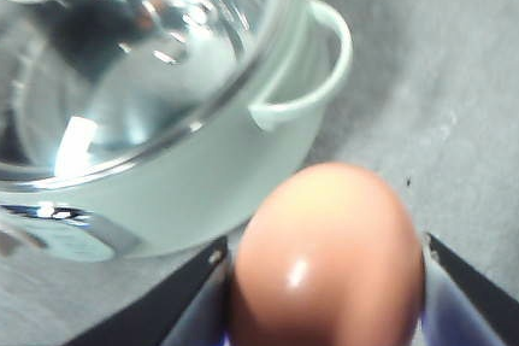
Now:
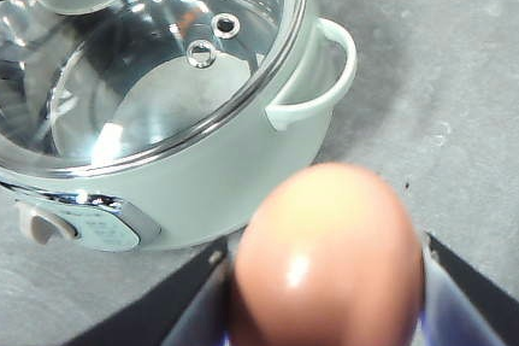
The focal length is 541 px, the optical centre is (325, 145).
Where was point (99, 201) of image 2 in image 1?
[65, 215]
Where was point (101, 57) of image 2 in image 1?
[69, 42]
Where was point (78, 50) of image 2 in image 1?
[42, 35]
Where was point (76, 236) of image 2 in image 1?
[44, 247]
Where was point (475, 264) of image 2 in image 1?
[480, 268]
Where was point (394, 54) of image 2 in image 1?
[394, 34]
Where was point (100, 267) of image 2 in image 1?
[77, 271]
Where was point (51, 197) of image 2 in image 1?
[12, 210]
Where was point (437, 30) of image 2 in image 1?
[442, 6]
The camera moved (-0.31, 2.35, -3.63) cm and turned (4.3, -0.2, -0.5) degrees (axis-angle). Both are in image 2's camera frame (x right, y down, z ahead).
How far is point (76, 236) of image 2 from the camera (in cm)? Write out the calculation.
Same point in image 1: (44, 247)
Lens distortion: small
Without the rotation = (44, 247) rotated by (-4.3, 0.2, 0.5) degrees = (41, 287)
Disparity in y = 287 - 236 = 51 px
Pixels from centre = 287 - 145 = 142 px
Depth = (focal length * move down - pixels from centre * move ahead) / disparity = (541 * 2.35 - 142 * (-3.63)) / 51 = (1271.35 - (-515.46)) / 51 = 1786.81 / 51 = 35.0 cm
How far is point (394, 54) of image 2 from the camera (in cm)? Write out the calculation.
Same point in image 1: (394, 34)
Lens distortion: small
Without the rotation = (394, 34) rotated by (-4.3, 0.2, 0.5) degrees = (396, 76)
Disparity in y = 76 - 54 = 22 px
Pixels from centre = 76 - 145 = -69 px
Depth = (focal length * move down - pixels from centre * move ahead) / disparity = (541 * 2.35 - (-69) * (-3.63)) / 22 = (1271.35 - 250.47) / 22 = 1020.88 / 22 = 46.4 cm
